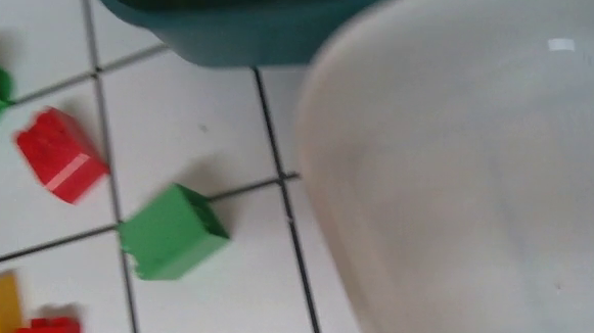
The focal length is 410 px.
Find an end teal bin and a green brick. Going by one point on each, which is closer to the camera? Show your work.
End teal bin: at (219, 19), depth ≈ 16.3 cm
Green brick: at (175, 232), depth ≈ 19.0 cm
Compare the depths: 16.3 < 19.0
Closer to the camera: end teal bin
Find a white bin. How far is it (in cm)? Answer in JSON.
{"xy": [453, 120], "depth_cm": 19.8}
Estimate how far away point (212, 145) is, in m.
0.227
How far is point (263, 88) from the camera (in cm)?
22.4
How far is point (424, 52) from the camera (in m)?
0.206
